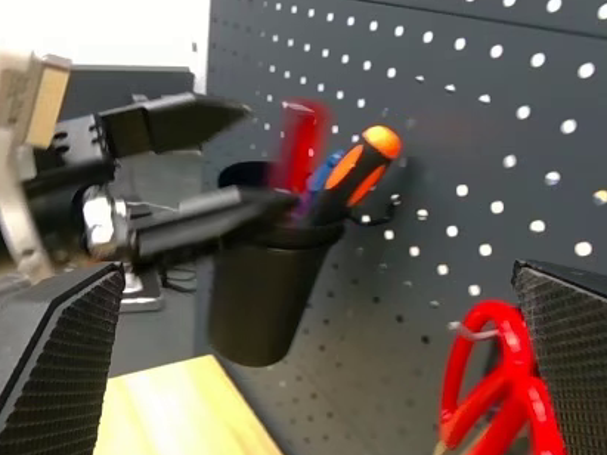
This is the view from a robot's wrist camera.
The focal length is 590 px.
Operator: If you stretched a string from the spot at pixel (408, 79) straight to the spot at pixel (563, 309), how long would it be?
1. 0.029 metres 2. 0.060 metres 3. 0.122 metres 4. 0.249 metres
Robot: 4
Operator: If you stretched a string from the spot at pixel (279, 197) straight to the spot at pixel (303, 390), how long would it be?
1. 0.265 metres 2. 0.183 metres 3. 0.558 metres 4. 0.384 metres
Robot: 1
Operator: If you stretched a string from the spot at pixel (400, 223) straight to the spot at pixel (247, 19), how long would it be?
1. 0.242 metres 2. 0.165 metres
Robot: 1
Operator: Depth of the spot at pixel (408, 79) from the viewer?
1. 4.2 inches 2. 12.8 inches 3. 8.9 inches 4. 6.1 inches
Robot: 2
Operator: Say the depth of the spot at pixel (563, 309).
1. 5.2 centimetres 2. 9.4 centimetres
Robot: 2
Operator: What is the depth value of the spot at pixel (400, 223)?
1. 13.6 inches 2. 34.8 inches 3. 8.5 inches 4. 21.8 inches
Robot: 1
